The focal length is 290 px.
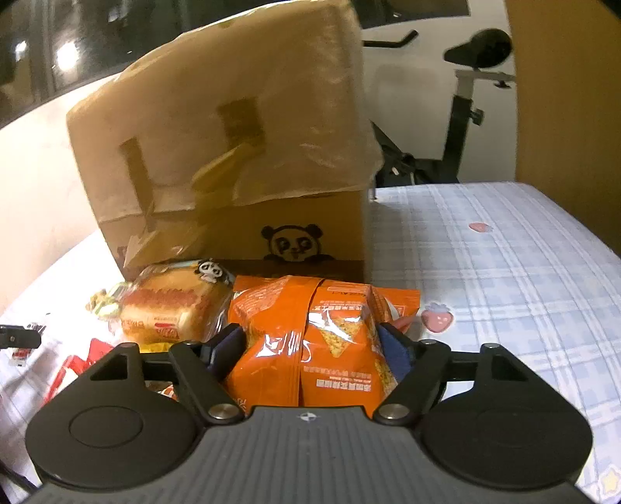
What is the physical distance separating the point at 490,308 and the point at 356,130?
0.159m

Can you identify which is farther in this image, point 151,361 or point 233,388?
point 233,388

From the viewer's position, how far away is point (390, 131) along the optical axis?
124.6 centimetres

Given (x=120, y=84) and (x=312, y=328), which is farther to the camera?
(x=120, y=84)

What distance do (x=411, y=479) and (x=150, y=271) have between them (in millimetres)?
254

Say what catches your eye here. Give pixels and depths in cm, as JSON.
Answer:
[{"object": "orange chip bag", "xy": [314, 341], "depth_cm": 10.7}, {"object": "box", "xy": [233, 155], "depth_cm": 16.4}]

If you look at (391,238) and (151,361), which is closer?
(151,361)

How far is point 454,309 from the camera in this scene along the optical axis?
194 millimetres

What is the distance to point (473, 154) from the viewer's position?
0.959 m

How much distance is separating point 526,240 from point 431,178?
75.8cm

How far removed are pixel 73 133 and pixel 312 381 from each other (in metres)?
0.313

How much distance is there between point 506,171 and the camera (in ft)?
2.862

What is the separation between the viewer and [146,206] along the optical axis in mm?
226

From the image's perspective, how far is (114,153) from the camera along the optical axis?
0.204 m

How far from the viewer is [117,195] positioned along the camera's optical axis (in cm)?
23.1

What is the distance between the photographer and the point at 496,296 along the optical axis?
0.639 feet

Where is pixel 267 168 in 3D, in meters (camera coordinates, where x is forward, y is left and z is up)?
(0.182, 0.028, 0.057)

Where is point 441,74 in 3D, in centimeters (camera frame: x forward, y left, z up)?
(90.4, -52.1, 72.1)
